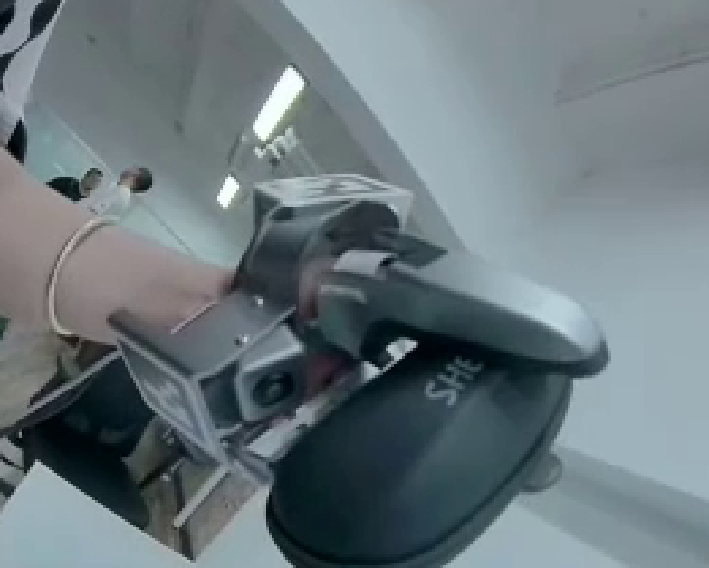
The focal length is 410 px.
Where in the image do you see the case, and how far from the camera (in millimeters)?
(425,460), 110 millimeters

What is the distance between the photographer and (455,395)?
0.124m

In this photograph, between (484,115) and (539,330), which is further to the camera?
(484,115)

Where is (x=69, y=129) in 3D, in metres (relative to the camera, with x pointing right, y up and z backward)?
(-3.518, 2.170, -4.700)

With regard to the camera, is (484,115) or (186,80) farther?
(186,80)

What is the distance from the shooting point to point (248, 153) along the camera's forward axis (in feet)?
15.728

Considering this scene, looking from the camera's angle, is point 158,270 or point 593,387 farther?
point 593,387

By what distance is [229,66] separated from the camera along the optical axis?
3.960 m

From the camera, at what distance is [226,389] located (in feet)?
0.457

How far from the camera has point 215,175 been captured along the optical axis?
550.3cm

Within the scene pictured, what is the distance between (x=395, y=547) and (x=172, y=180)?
5.854 m

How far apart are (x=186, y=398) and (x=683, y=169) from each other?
2.313m

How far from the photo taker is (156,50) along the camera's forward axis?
4735mm

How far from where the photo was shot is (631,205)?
1.730 m

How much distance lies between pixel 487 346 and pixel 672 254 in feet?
5.218

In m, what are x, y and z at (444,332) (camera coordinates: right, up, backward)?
(0.031, -0.016, -0.140)

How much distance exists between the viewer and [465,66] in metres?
1.868

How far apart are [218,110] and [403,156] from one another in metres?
3.750
